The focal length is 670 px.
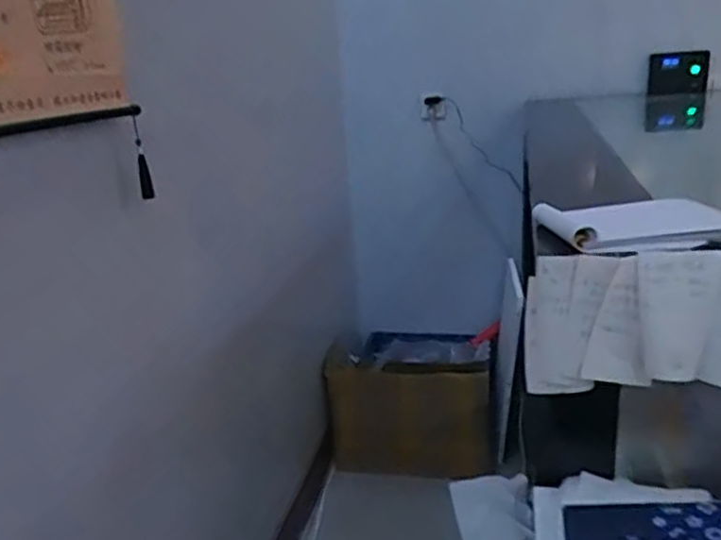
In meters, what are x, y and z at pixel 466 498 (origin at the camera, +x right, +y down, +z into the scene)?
(0.135, 0.295, 0.867)

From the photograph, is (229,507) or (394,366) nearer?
(229,507)

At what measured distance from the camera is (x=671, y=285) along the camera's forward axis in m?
0.682

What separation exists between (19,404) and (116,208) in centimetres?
33.5

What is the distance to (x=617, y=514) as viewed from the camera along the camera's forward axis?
2.257 feet

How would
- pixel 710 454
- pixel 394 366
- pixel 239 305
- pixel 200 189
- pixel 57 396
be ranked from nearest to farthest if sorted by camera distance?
pixel 710 454, pixel 57 396, pixel 200 189, pixel 239 305, pixel 394 366

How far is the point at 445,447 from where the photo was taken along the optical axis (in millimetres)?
2009

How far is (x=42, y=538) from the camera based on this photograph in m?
0.981

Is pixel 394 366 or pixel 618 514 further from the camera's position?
pixel 394 366

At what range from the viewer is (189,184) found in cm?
124.8

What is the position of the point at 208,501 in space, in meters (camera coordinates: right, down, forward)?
(-0.354, 0.539, 1.542)

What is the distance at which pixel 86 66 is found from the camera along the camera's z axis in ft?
2.879

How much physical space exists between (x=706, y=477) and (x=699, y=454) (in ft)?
0.083

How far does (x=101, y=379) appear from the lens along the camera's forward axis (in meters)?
1.126

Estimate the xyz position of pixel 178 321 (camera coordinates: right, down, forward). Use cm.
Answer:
(-37.6, 10.6, 136.5)

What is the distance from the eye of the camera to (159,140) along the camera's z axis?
1112 millimetres

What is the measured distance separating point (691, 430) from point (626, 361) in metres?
0.172

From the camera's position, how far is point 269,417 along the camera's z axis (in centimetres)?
172.7

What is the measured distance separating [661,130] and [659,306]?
1.731m

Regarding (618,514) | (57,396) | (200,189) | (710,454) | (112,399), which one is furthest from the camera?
(200,189)

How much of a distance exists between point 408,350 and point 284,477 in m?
0.828

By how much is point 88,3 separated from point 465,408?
5.012 ft

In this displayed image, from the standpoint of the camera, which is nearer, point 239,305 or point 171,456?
point 171,456
